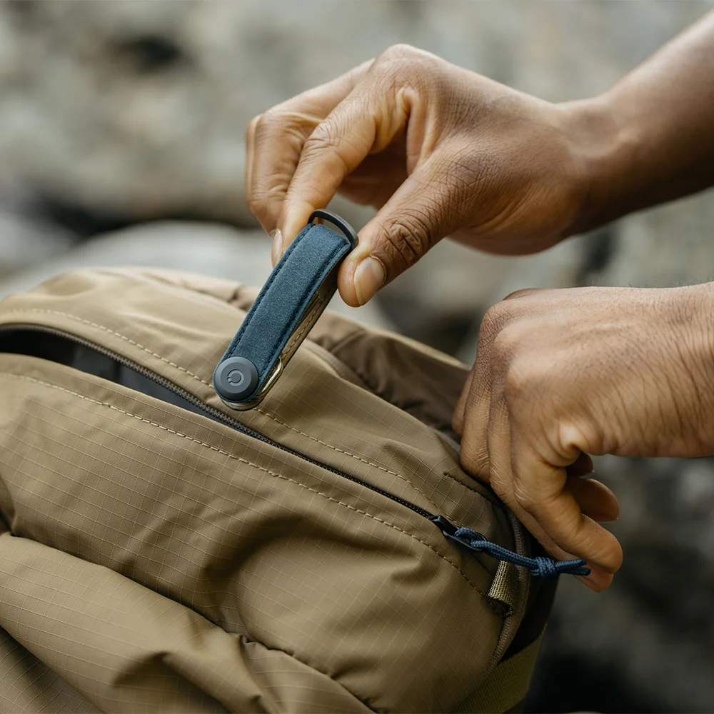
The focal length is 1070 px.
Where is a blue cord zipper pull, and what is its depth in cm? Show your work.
Position in the image: (506, 554)
Edges: (430, 520), (589, 574)
Size in pixels = √((589 − 430)² + (574 − 520)²) = 168 px
Real size ≈ 6.9 cm
Depth = focal length × real size ÷ size in pixels = 1070 × 6.9 ÷ 168 = 43.9 cm
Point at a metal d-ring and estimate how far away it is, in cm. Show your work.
Position in the image: (338, 223)
Edges: (315, 210), (358, 239)
Size in pixels = √((358 − 315)² + (239 − 210)²) = 52 px
Real size ≈ 2.3 cm
Depth = focal length × real size ÷ size in pixels = 1070 × 2.3 ÷ 52 = 47.3 cm
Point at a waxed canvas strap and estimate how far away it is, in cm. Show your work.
Position in the image: (282, 314)
Edges: (228, 404), (340, 220)
Size in pixels = √((340 − 228)² + (404 − 220)²) = 215 px
Real size ≈ 8.8 cm
Depth = focal length × real size ÷ size in pixels = 1070 × 8.8 ÷ 215 = 43.8 cm
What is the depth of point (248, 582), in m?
0.43
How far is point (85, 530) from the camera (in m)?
0.44
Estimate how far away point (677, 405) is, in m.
0.41
